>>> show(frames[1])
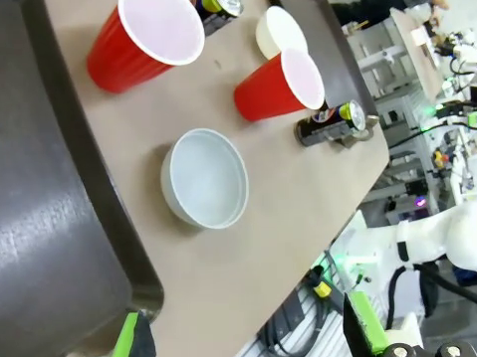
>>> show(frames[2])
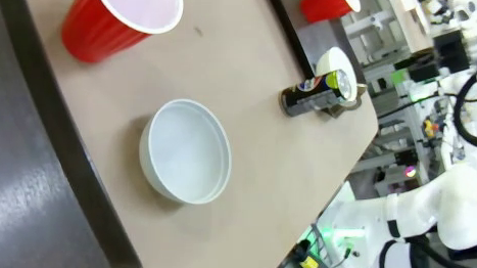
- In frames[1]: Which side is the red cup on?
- Left
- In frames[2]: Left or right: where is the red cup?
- Left
